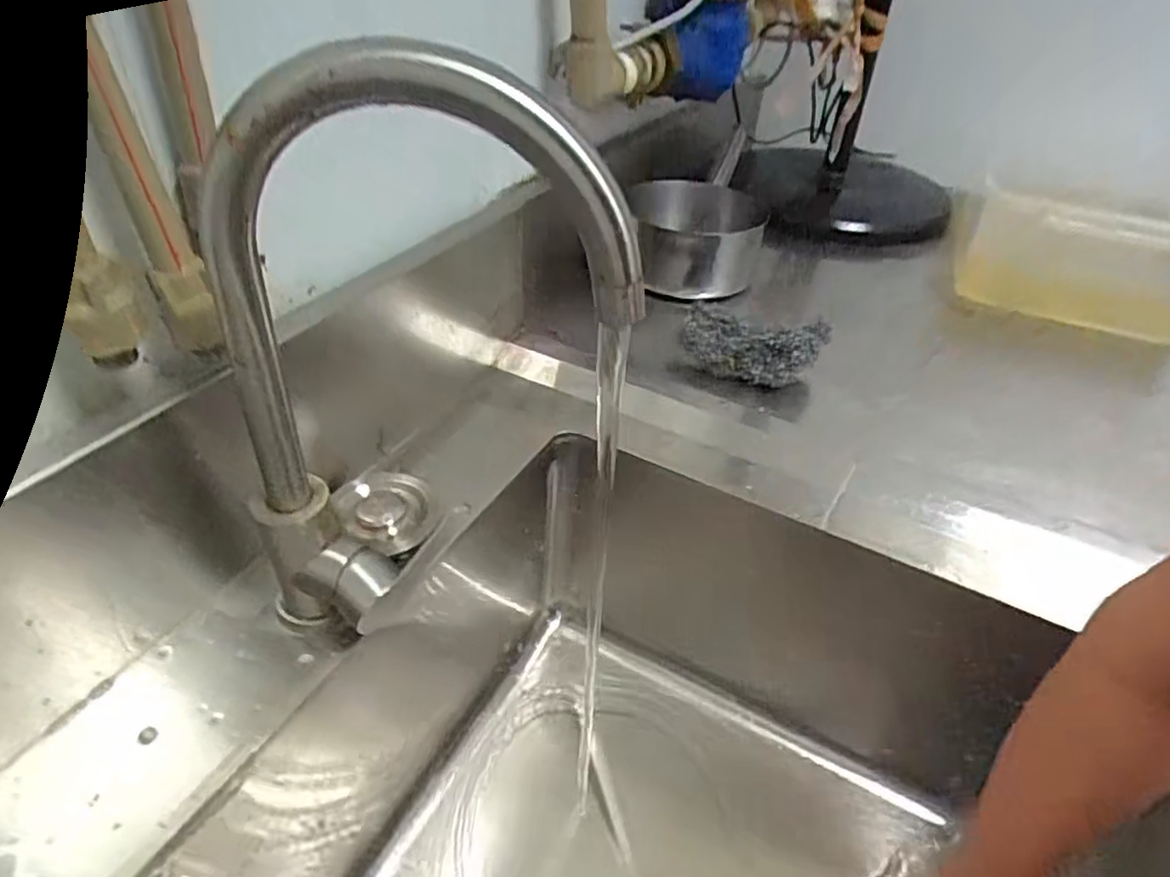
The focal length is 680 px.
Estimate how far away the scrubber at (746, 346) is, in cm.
67.4
